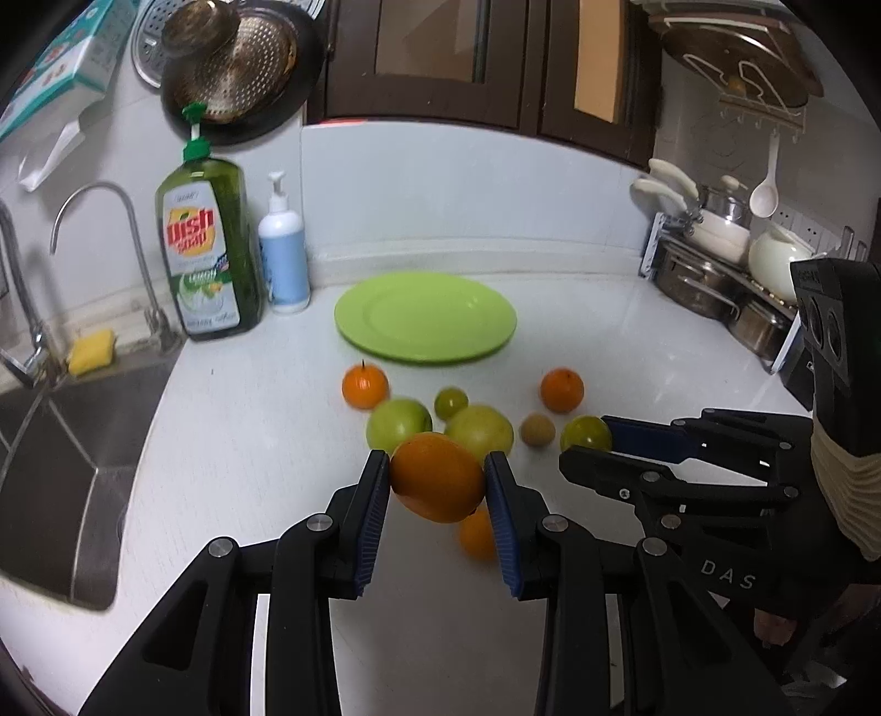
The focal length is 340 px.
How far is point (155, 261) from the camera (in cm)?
35.7
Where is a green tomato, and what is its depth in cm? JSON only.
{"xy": [585, 431], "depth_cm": 15.0}
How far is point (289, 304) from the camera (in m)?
0.41
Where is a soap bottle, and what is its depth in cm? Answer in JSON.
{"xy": [282, 237], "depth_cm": 35.3}
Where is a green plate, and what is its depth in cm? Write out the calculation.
Position in the image: (420, 316)
Edge pixels: (334, 313), (516, 321)
Span in the image = √((516 - 334)² + (321 - 313)²) = 182 px
True span ≈ 21.9 cm
Distance from the camera = focal length × true span / span in the image = 340 × 21.9 / 182 = 40.9 cm
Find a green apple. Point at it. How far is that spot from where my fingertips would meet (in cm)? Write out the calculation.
Where the fingertips would meet: pixel (435, 461), depth ≈ 13.1 cm
Green apple: pixel (396, 418), depth ≈ 22.6 cm
Forward = object depth - fingertip depth = 22.6 - 13.1 = 9.5 cm
Right of the fingertips ≈ -2.7 cm
Down from the fingertips ≈ -0.4 cm
Distance = √(forward² + right² + down²) = √(9.5² + (-2.7)² + (-0.4)²) = 9.9 cm
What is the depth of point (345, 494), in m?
0.10
